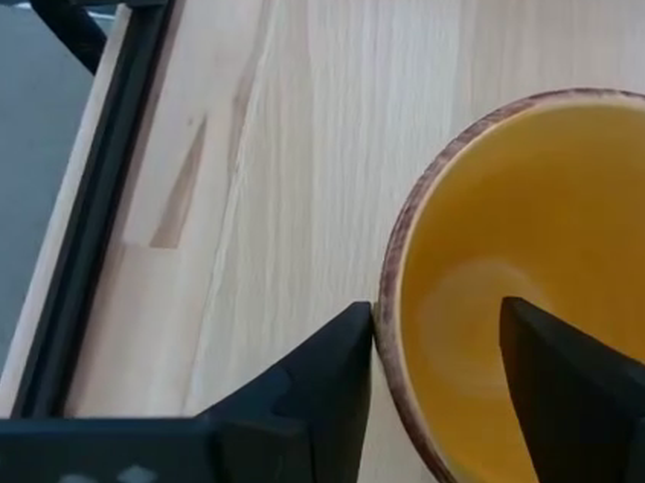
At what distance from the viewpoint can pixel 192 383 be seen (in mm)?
193

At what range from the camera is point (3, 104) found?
1.389 metres

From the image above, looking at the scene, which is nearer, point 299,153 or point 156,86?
point 299,153

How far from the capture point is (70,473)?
3.9 cm

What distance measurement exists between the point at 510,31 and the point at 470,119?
0.051m

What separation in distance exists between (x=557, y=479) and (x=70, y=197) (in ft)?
1.208

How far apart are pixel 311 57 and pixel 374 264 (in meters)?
0.099

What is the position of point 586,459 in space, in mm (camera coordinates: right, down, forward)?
(37, 31, 65)

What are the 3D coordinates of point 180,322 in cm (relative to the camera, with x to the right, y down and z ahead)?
(-9.4, 5.4, 34.7)

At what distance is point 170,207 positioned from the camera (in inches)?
14.52

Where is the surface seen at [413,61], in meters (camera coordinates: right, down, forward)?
(0.041, -0.081, 0.217)

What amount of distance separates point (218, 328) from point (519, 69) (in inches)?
6.68

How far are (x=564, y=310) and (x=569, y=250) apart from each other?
0.064 feet

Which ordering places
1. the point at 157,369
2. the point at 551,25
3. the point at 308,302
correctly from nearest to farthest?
1. the point at 308,302
2. the point at 551,25
3. the point at 157,369

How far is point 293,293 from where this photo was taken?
196mm

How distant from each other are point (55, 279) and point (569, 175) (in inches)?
13.15

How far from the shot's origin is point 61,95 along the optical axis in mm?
1381

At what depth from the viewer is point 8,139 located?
4.470 ft

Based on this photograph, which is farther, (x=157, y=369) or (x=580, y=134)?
(x=157, y=369)

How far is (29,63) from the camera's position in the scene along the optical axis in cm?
141.4

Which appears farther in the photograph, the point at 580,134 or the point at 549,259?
the point at 549,259

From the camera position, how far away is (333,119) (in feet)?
0.701

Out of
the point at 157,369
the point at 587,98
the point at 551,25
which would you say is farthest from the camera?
the point at 157,369
